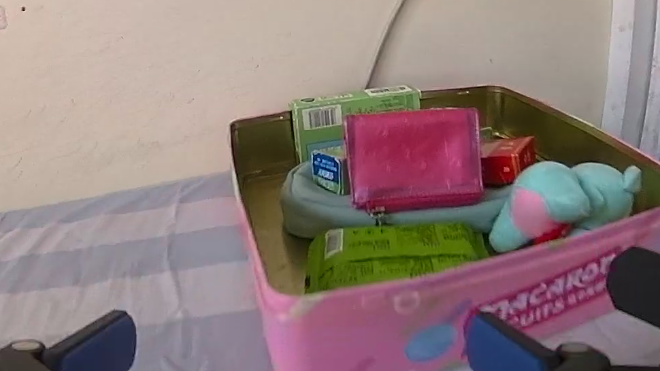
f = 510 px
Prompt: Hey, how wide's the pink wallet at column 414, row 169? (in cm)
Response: ~9.3 cm

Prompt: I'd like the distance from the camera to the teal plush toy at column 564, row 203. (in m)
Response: ~0.276 m

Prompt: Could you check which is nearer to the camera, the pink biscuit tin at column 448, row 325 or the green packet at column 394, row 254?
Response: the pink biscuit tin

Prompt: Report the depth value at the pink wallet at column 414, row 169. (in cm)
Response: ~34.0 cm

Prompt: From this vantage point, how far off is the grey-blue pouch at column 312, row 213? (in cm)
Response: ~36.2 cm

